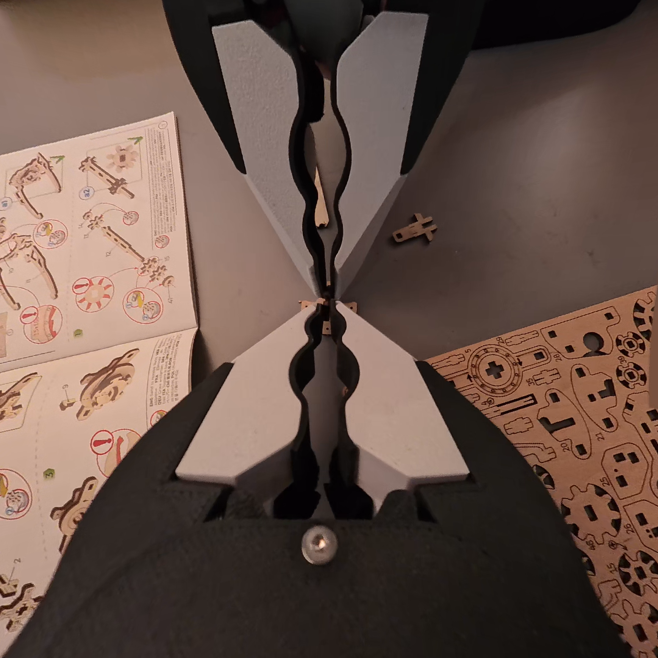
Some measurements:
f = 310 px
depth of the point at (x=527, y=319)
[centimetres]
15.4 centimetres
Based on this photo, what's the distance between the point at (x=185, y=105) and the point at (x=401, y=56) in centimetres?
18.1 centimetres
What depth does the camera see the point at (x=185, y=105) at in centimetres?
20.9 centimetres
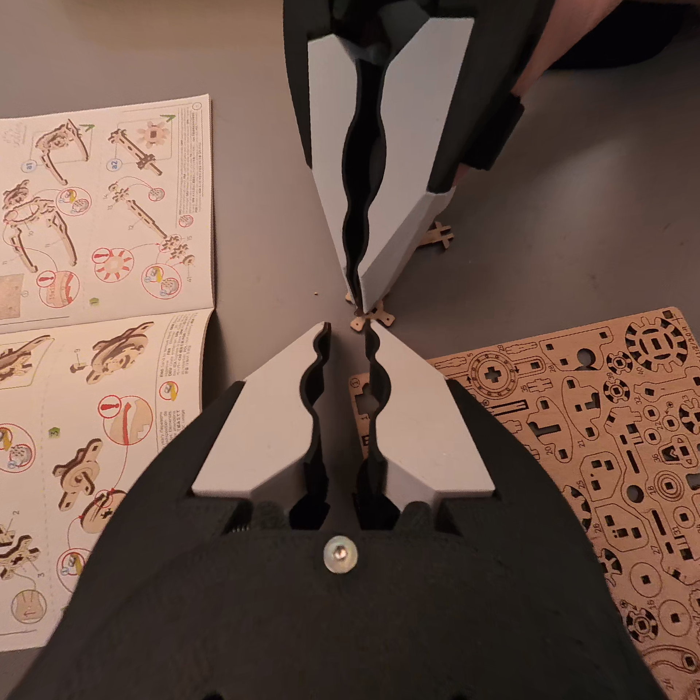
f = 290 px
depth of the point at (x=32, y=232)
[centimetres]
17.4 centimetres
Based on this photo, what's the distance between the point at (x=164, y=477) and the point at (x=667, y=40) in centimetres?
36.3 centimetres
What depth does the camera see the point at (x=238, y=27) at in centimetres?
21.2 centimetres
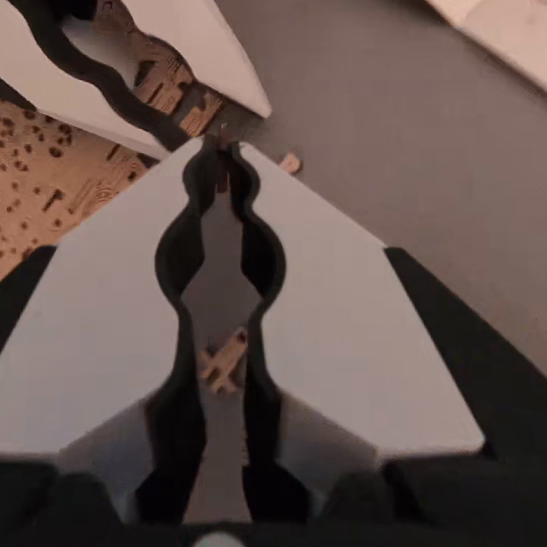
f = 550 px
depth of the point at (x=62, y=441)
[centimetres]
6.7 centimetres
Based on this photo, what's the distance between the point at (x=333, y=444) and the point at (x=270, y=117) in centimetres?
14.7 centimetres
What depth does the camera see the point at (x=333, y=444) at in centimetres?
7.1 centimetres
